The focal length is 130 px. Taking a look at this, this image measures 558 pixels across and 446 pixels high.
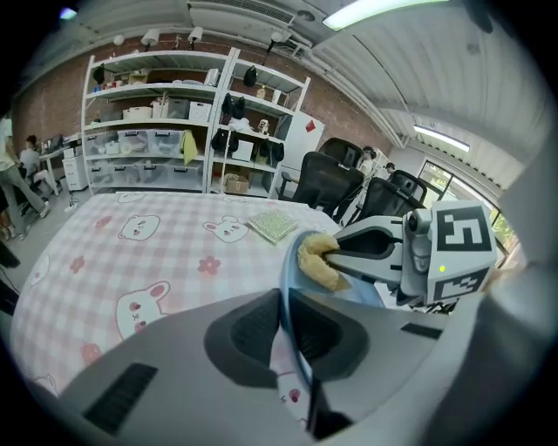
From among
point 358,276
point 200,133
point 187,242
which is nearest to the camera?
point 358,276

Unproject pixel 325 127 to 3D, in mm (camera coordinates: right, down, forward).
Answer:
(943, -1946, 2203)

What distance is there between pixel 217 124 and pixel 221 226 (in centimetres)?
163.4

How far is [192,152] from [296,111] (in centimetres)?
142.9

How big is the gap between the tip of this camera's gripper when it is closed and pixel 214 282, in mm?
120

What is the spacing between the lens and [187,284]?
153 millimetres

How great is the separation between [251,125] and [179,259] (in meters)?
2.303

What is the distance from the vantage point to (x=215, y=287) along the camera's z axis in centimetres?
16.4

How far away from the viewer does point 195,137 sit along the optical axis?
1.392 m

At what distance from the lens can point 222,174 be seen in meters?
1.516

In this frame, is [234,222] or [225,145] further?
[225,145]

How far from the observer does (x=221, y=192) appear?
5.378 ft

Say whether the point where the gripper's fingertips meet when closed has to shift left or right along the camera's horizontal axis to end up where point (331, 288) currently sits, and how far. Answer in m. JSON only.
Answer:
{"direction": "right", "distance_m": 0.062}

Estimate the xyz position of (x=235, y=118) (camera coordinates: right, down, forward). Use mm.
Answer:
(-505, -1264, 1283)

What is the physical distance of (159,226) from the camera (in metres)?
0.210

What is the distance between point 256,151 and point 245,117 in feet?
1.934

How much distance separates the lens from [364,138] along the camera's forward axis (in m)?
2.594

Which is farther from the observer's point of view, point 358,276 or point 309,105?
point 309,105

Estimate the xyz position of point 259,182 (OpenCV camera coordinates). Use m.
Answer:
(-0.355, -0.797, 2.397)

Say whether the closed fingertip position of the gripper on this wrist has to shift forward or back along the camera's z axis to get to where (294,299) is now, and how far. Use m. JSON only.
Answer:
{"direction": "back", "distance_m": 0.021}

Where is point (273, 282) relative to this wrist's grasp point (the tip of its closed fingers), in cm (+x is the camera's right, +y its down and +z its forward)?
(-1.6, 4.0, 9.2)

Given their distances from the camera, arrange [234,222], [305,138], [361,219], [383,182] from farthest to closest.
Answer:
1. [305,138]
2. [361,219]
3. [383,182]
4. [234,222]

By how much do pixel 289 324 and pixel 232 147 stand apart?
5.830 ft

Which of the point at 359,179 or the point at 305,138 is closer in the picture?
the point at 359,179

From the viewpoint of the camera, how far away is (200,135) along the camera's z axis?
1406 millimetres

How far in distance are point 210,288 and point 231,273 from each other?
0.039 meters

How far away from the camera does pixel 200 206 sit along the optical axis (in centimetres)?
30.4
